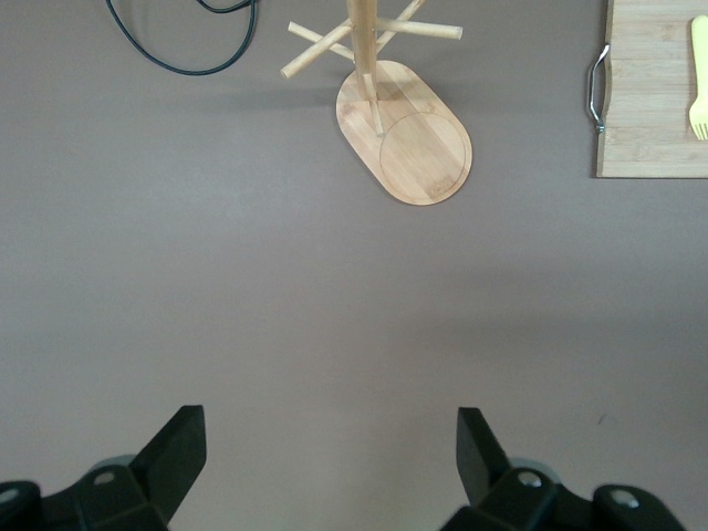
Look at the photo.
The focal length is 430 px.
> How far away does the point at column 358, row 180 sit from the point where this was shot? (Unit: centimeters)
61.7
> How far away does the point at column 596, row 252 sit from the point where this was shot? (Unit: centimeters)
61.7
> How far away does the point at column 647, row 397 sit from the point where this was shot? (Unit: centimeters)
63.8
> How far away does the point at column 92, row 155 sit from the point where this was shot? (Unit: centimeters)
62.6
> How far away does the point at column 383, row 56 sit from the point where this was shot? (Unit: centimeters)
59.7
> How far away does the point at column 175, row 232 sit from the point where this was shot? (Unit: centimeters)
63.5
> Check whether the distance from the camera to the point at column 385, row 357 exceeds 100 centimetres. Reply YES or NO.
NO
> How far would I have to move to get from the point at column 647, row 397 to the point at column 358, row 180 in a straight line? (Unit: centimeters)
53.9
